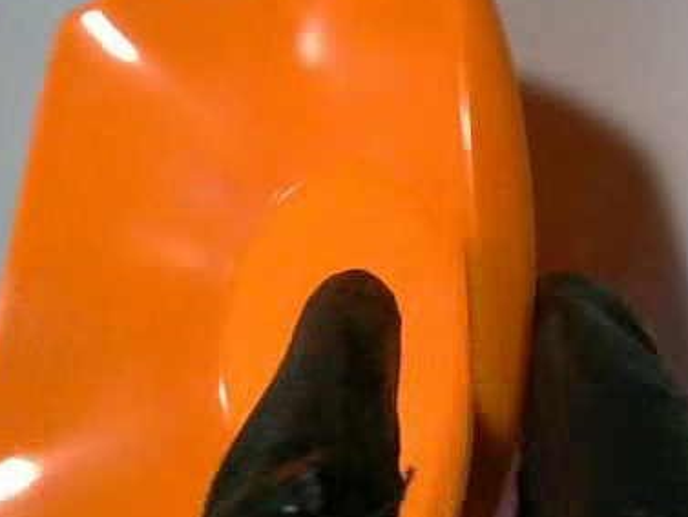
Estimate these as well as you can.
1. Depth estimate for the bowl located at (269, 258), please. (Unit: centimetres) Tell me briefly.
Roughly 21.1 cm from the viewpoint.
2. What distance is point (59, 335) from the camera at in centimetres? Tell me briefly.
Roughly 22.5 cm.
3. What's the camera's distance to point (154, 315) in centimetres? Answer in a sentence.
I'd say 22.6 cm.
4. Distance between point (177, 88) and point (48, 304) please
(Unit: centimetres) Tell me briefly.
~7.5 cm
5. Point (48, 304) is how far from the camera in centimetres? Answer in a sentence.
It's about 22.5 cm away.
6. Based on this photo, what's the distance between the bowl located at (269, 258) and point (579, 375) in centimetres? Tell me briefly.
Around 14.6 cm.
